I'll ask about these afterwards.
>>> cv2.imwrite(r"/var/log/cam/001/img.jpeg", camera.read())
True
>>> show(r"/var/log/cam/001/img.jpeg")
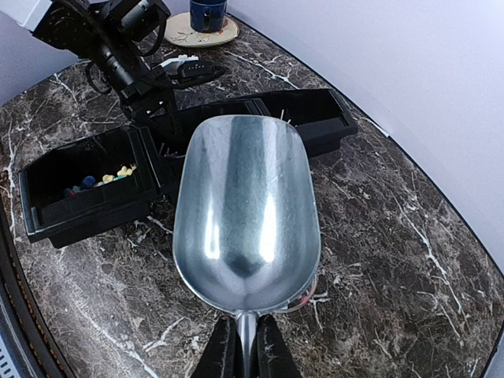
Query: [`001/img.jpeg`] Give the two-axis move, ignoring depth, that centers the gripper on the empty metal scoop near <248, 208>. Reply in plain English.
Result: The end effector points straight at the empty metal scoop near <248, 208> after shifting 0.1 cm to the right and 3.1 cm up.
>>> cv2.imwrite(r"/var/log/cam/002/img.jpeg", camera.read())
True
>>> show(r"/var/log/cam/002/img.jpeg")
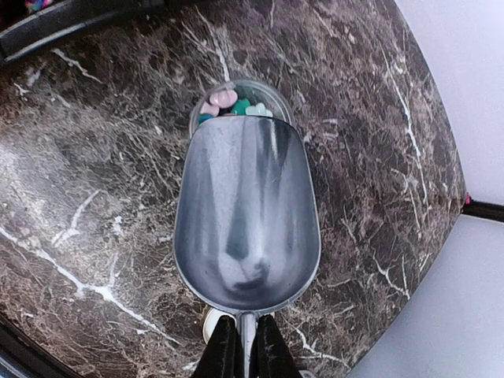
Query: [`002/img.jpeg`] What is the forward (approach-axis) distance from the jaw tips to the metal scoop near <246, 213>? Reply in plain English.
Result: Looking down the gripper's axis, the fingertips are behind the metal scoop near <246, 213> by 3.4 cm.
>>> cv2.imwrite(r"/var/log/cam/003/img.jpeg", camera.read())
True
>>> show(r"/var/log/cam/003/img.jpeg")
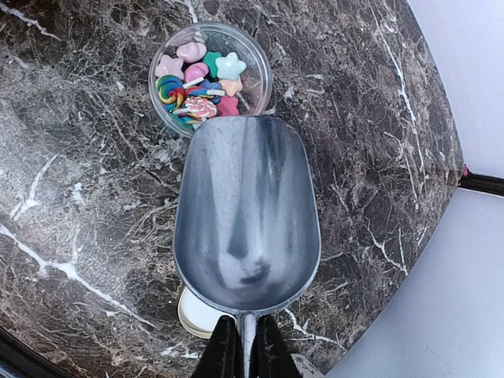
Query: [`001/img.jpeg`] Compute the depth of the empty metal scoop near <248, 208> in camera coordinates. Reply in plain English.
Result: The empty metal scoop near <248, 208> sits 11.5 cm from the camera.
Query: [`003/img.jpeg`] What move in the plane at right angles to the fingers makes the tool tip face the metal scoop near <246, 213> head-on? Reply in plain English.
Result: Aligning the claw with the metal scoop near <246, 213> in the gripper's frame takes 0.0 cm to the right and 3.2 cm up.
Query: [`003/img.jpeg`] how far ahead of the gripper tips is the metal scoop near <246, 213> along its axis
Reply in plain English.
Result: For the fingertips to be even with the metal scoop near <246, 213>, the arm must advance 3.1 cm.
